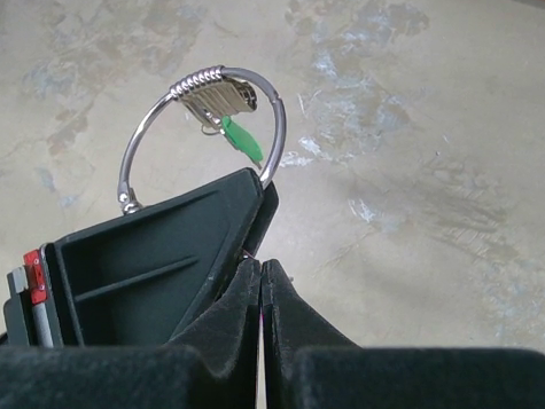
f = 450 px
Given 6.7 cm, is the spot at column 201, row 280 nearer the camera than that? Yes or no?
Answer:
No
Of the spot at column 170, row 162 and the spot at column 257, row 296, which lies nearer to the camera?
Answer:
The spot at column 257, row 296
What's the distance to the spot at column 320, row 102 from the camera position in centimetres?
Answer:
39.3 cm
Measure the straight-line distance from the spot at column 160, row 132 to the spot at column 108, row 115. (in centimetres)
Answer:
7.0 cm
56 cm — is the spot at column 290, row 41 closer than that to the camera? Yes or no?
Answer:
Yes
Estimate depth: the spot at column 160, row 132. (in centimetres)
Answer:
44.5 cm
